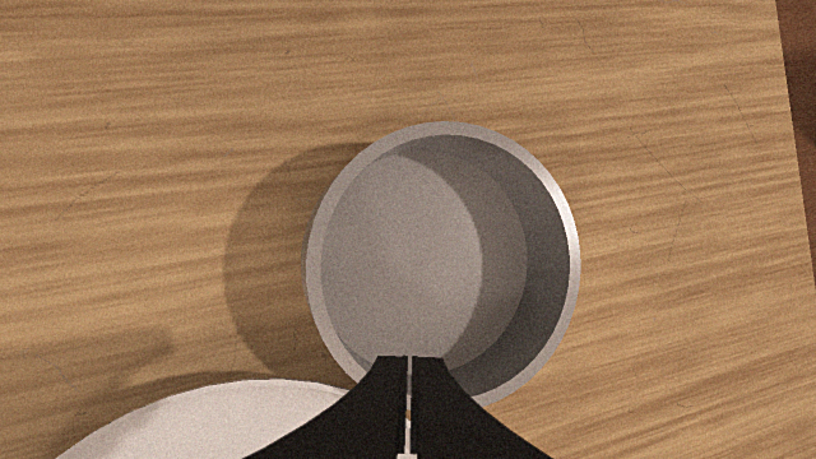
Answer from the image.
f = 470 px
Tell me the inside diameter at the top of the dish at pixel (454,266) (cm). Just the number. 9.7
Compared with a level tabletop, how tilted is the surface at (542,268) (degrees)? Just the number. 90
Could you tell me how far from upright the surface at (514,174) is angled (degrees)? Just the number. 0
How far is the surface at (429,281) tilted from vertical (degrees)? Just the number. 90
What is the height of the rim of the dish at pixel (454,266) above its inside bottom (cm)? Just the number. 3.3
